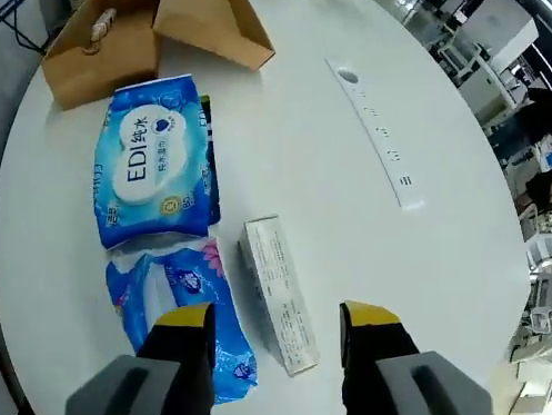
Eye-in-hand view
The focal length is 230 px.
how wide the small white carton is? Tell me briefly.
The small white carton has a width of 2.7 centimetres.

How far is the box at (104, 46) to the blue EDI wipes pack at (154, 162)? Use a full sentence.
distance from the box to the blue EDI wipes pack is roughly 16.1 centimetres

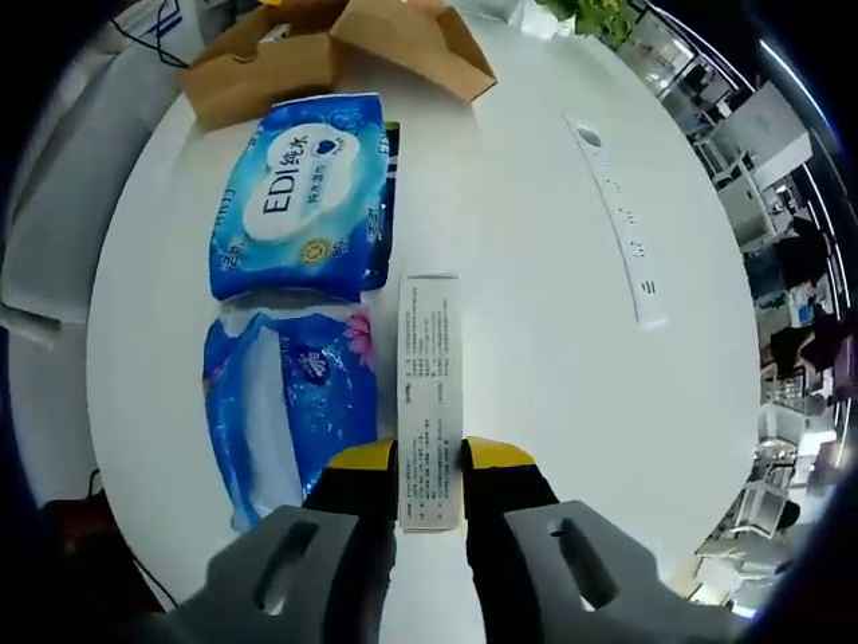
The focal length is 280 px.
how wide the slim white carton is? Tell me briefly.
The slim white carton has a width of 2.7 centimetres.

